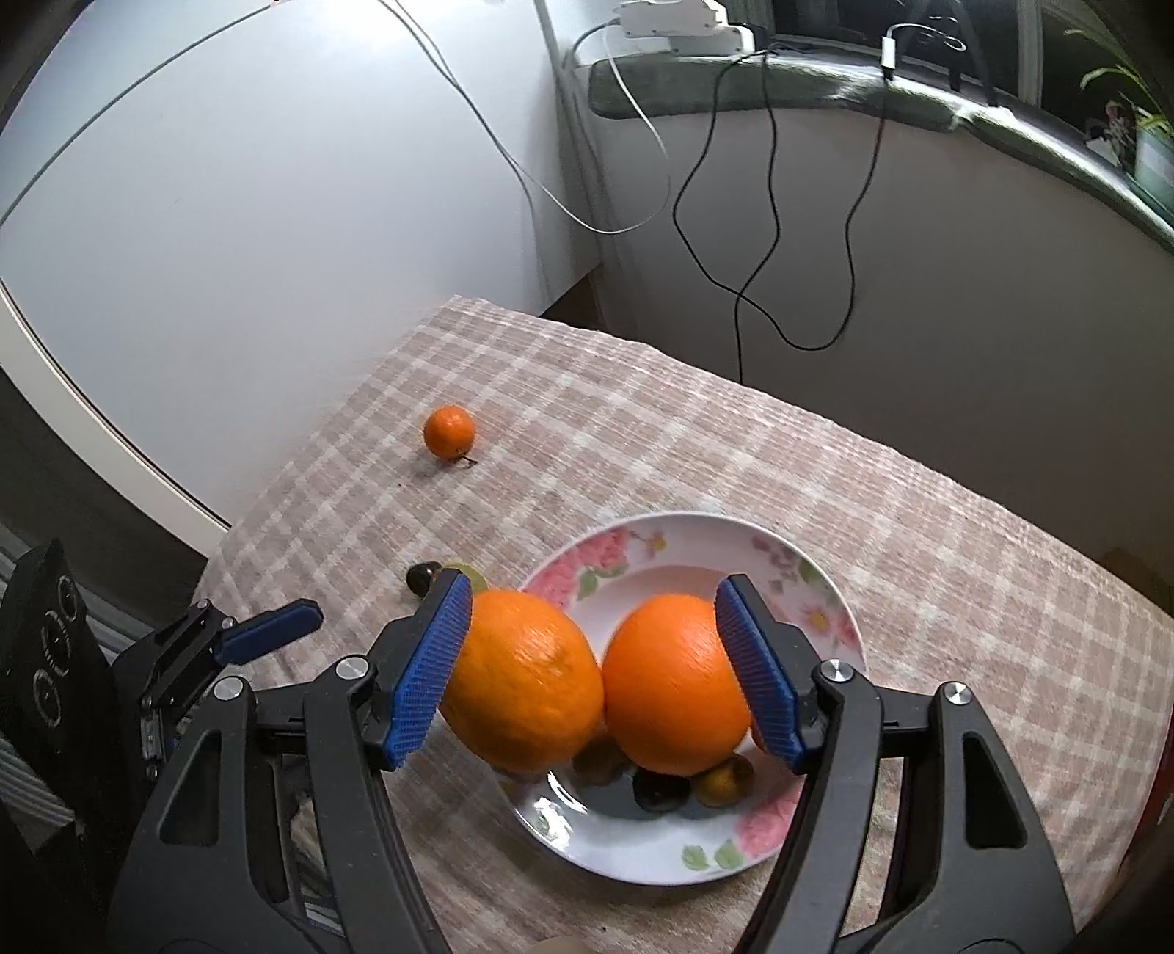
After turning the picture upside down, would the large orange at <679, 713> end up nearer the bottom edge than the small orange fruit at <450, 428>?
no
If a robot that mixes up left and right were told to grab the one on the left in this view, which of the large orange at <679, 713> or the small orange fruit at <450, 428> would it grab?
the large orange
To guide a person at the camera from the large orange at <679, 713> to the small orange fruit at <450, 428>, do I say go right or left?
left
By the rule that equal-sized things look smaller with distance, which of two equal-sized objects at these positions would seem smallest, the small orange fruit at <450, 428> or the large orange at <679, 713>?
the small orange fruit
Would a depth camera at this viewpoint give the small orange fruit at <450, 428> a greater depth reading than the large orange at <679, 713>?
yes
